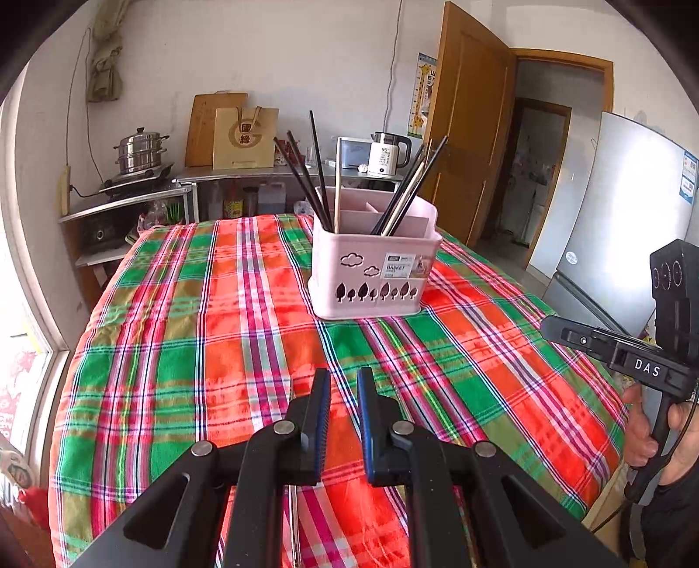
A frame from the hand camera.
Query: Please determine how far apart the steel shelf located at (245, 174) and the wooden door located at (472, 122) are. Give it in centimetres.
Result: 133.7
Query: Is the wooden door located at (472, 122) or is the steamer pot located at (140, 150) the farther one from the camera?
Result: wooden door
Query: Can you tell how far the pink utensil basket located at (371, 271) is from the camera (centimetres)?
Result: 30.3
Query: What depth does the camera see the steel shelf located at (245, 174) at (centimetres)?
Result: 99.3
